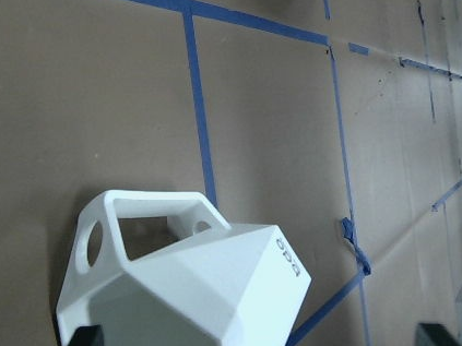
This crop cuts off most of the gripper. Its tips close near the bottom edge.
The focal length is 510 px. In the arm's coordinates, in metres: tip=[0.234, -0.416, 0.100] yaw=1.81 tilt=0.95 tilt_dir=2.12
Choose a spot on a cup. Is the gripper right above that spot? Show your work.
Cup: at (187, 317)
Where the gripper would land: (192, 321)
Offset right in the picture: about -0.001 m
Offset up in the picture: about 0.001 m
Picture right, in the arm's axes = (cos(yaw), sin(yaw)) = (cos(1.81), sin(1.81)) = (-0.237, 0.972)
Picture up, in the arm's axes = (-sin(yaw), cos(yaw)) = (-0.972, -0.237)
Move = offset right * picture right + offset up * picture up = -0.001 * (-0.237, 0.972) + 0.001 * (-0.972, -0.237) = (-0.001, -0.001) m
New position = tip + move = (0.234, -0.416) + (-0.001, -0.001) = (0.233, -0.417) m
Length of the move = sqrt((-0.001)^2 + (-0.001)^2) = 0.001 m
Lined up (within 0.02 m)? 0.001 < 0.02, so yes
